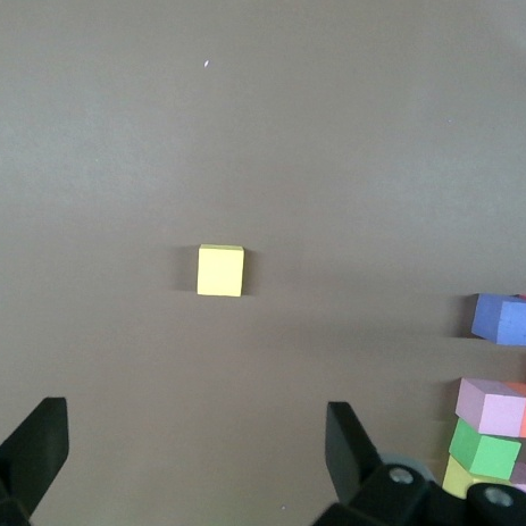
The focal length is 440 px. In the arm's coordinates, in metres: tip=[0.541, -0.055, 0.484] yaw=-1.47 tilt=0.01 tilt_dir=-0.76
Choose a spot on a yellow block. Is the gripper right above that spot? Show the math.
Yellow block: at (219, 261)
Where the gripper would land: (215, 278)
Gap right in the image: about 0.006 m
Gap up in the image: about 0.022 m
Image right, in the arm's axes = (cos(yaw), sin(yaw)) = (cos(-1.47), sin(-1.47)) = (0.101, -0.995)
Image up, in the arm's axes = (-sin(yaw), cos(yaw)) = (0.995, 0.101)
Move = gap right * image right + gap up * image up = 0.006 * (0.101, -0.995) + 0.022 * (0.995, 0.101) = (0.022, -0.004) m
Goal = tip + move = (0.541, -0.055) + (0.022, -0.004) = (0.563, -0.059) m
Distance to move = sqrt(0.022^2 + (-0.004)^2) = 0.022 m
Lined up (within 0.02 m)? 0.022 >= 0.02, so no
